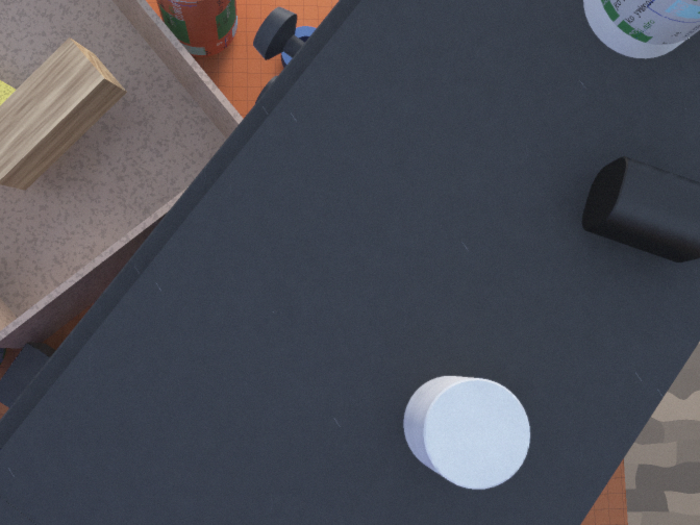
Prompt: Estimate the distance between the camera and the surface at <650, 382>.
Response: 32.2 centimetres

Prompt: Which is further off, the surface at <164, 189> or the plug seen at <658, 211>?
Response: the surface at <164, 189>

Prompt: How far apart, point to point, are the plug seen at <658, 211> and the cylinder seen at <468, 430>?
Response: 11.5 centimetres

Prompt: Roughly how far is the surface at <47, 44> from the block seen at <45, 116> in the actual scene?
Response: 15.6 centimetres

